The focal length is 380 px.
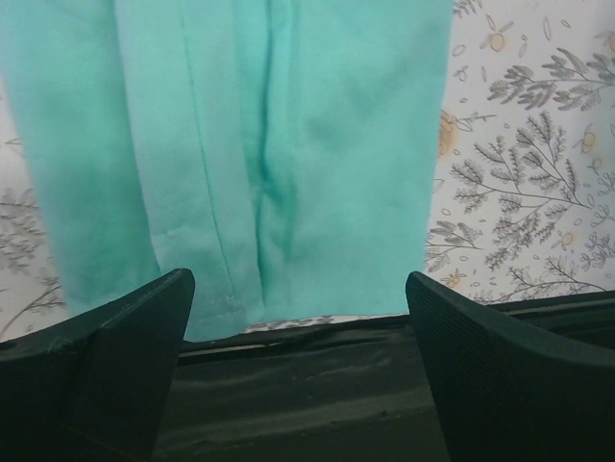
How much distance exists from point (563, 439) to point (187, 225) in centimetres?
13.6

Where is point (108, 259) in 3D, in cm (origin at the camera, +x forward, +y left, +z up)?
(18.5, 9.5, -1.2)

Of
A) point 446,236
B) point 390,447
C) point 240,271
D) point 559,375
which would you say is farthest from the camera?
point 390,447

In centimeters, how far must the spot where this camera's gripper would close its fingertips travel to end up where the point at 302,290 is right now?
7.3

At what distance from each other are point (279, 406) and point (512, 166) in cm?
21.5

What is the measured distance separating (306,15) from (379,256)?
13.7cm

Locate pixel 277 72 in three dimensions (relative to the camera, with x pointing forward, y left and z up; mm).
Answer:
(189, 11, 81)

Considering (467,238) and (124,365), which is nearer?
(124,365)

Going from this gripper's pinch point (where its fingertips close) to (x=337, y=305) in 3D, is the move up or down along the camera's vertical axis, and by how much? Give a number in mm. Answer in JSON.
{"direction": "down", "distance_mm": 25}

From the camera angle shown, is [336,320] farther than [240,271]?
Yes

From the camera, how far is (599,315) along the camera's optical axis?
0.294m

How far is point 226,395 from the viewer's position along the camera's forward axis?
9.12 inches

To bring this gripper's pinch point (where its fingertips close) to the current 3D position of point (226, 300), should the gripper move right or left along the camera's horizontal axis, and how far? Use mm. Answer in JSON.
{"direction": "left", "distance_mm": 32}

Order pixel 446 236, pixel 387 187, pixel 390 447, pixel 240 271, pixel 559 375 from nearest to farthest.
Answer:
pixel 559 375, pixel 240 271, pixel 387 187, pixel 446 236, pixel 390 447

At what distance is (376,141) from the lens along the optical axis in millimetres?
211

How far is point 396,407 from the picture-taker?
0.879ft

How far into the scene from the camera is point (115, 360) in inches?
3.56

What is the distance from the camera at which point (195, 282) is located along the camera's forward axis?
163mm

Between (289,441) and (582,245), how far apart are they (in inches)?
9.92

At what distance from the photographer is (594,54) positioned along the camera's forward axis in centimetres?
23.3

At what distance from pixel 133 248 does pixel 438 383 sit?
0.150m

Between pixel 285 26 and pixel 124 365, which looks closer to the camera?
pixel 124 365

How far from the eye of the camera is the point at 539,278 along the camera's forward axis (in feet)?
0.888

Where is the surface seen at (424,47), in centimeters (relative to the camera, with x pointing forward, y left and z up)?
(20.4, -6.8, 10.2)

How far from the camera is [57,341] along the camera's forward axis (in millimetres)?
77

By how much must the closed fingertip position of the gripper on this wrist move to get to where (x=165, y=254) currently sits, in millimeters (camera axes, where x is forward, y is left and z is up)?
(7, 54, 10)

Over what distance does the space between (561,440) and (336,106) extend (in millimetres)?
171
